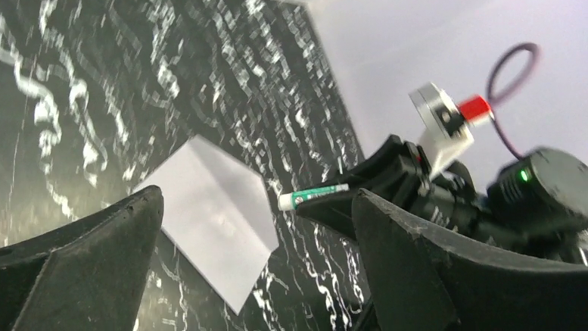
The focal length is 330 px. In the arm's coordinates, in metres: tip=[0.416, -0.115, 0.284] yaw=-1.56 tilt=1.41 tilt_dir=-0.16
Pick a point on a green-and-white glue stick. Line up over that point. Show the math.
Green-and-white glue stick: pixel (290, 200)
Spot straight below the gripper: (61, 255)
Error right in the image ~ 0.164 m
Error up in the image ~ 0.060 m
Image right, in the arm's axes = (cos(yaw), sin(yaw)) = (cos(-1.56), sin(-1.56)) = (0.011, -1.000)
Image up, in the arm's axes = (-sin(yaw), cos(yaw)) = (1.000, 0.011)
Move = error right * image right + error up * image up = 0.164 * (0.011, -1.000) + 0.060 * (1.000, 0.011) = (0.062, -0.163) m
Target = tip + move = (0.416, -0.115) + (0.062, -0.163) = (0.478, -0.278) m
Length of the move = sqrt(0.062**2 + (-0.163)**2) = 0.174 m
Lined up before moving (within 0.02 m)? 0.174 >= 0.02, so no
